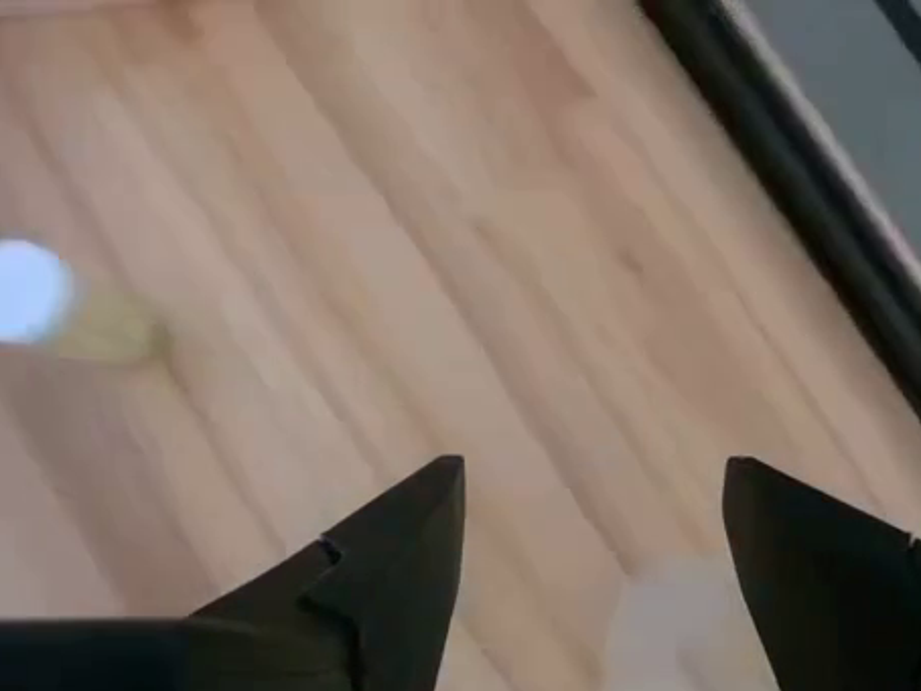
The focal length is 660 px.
To bring the tool in line with the white cap, nudge it left.
In the gripper's frame, the white cap sits relative to its pointing line, up or down, at 1.7 centimetres up.
Measured along the approach axis, the fingertips are short of the white cap by 6.8 centimetres.
